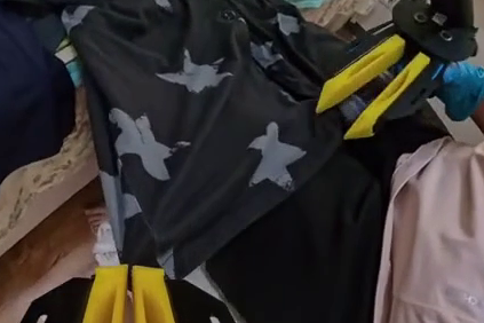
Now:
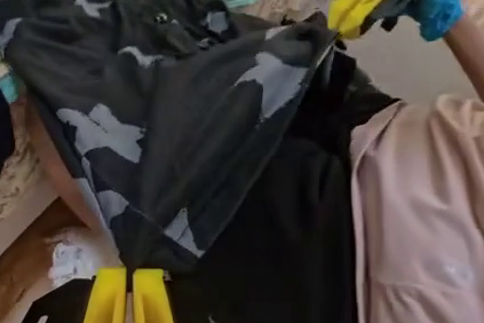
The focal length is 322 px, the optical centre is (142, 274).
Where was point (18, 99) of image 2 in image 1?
[82, 83]
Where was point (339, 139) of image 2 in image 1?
[384, 164]
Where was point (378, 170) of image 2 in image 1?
[418, 198]
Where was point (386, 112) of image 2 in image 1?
[433, 145]
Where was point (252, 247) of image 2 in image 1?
[286, 254]
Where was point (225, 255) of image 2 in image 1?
[253, 256]
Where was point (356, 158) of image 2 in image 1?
[397, 186]
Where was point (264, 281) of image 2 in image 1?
[293, 286]
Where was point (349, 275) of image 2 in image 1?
[369, 294]
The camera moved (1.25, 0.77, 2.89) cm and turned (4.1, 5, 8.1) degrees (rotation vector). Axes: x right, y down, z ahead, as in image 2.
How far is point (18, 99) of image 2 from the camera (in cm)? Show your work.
In image 1: (82, 83)
Lens distortion: too large to triangulate
Estimated depth ≈ 32.7 cm
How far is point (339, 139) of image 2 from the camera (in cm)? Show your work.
In image 1: (384, 164)
Lens distortion: too large to triangulate
Estimated depth ≈ 29.6 cm
